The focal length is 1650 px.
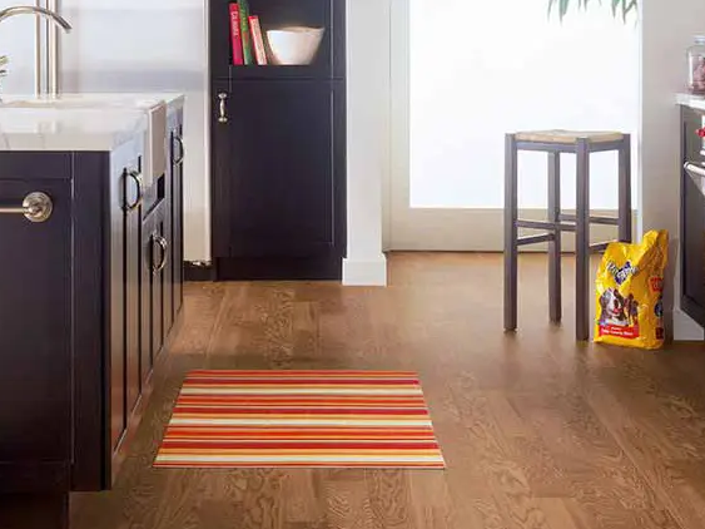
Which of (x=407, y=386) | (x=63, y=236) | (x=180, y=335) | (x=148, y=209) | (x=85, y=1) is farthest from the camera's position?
(x=85, y=1)

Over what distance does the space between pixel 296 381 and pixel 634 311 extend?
4.21 ft

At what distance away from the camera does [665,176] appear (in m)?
5.80

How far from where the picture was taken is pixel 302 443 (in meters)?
4.27

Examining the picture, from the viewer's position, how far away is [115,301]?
3482 mm

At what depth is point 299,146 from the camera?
23.8 feet

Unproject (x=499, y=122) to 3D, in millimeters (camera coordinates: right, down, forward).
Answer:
(726, -704, 8157)

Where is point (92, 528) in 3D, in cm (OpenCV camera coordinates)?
(-55, 56, 349)

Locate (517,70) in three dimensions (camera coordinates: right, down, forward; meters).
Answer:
(0.82, -0.95, 8.13)

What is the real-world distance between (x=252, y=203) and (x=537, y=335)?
1855mm

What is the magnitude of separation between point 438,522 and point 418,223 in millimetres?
4756

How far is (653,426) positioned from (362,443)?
801 mm

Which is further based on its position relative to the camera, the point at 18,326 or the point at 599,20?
the point at 599,20

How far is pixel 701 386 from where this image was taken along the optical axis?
195 inches

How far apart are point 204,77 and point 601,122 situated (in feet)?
7.10

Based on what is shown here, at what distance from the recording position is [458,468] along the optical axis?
13.1 ft

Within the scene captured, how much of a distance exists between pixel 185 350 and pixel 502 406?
138cm

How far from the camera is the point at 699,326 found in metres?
5.75

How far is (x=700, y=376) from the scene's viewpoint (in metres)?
5.12

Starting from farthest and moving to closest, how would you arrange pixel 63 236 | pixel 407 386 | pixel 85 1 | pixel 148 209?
pixel 85 1
pixel 407 386
pixel 148 209
pixel 63 236

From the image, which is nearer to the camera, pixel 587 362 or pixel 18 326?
pixel 18 326

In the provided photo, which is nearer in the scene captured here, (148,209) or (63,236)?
(63,236)

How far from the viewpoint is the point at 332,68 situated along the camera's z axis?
7.24 meters
